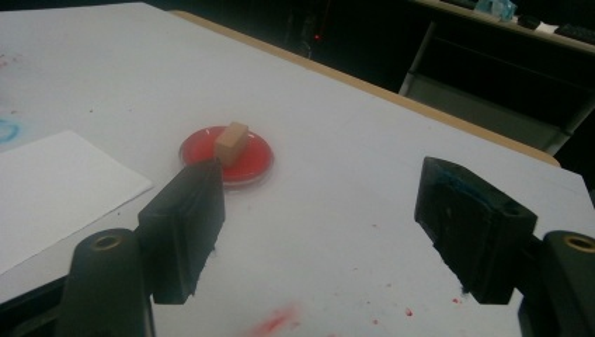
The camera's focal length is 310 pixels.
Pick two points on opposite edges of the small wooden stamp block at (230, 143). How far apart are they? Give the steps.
Real size ≈ 2.4 cm
Opposite edges: (219, 135), (242, 151)
Size in the image = √((242 - 219)² + (151 - 135)²) = 28 px
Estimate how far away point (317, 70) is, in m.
0.557
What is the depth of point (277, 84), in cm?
42.7
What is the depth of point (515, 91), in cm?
147.8
